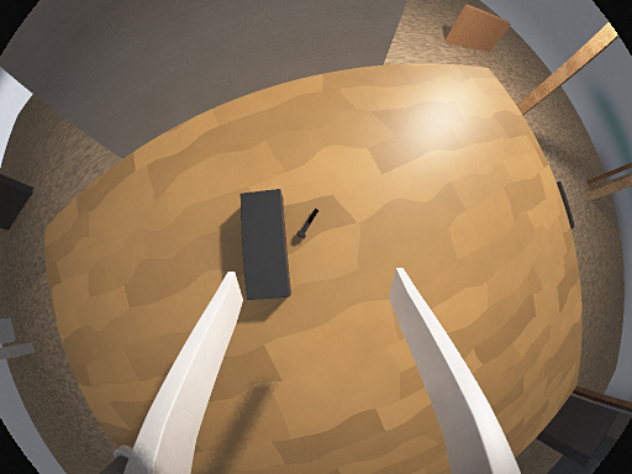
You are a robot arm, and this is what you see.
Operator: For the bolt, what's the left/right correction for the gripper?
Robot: Left: 0.6cm.
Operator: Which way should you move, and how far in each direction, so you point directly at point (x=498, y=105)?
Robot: Right: 33.4cm, then up: 15.9cm.
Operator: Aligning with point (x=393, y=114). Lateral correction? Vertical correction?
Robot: Right: 10.0cm, then up: 9.8cm.
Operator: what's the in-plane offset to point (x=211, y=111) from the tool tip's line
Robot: Left: 12.8cm, then up: 10.6cm.
